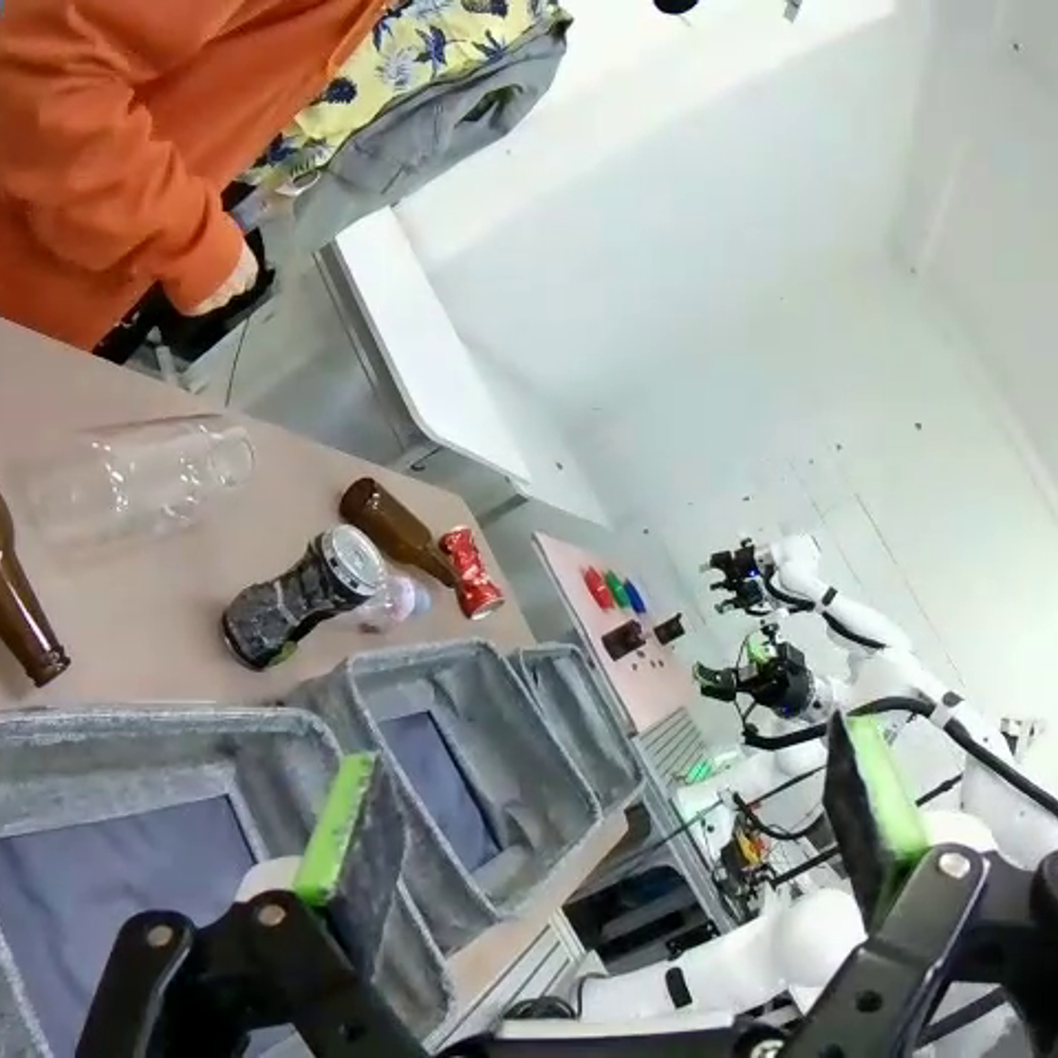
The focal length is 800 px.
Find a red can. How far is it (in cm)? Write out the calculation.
Pixel: (477, 594)
Endpoints: (447, 532), (489, 615)
Span in pixels = sqrt((489 - 447)**2 + (615 - 532)**2) = 93 px
Physical span ~ 12.5 cm
Distance = focal length * physical span / span in pixels = 800 * 12.5 / 93 = 107.5 cm
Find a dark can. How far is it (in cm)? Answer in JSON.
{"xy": [340, 571], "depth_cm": 53.4}
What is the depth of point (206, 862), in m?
0.421
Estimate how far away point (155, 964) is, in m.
0.082
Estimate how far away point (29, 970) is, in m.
0.271
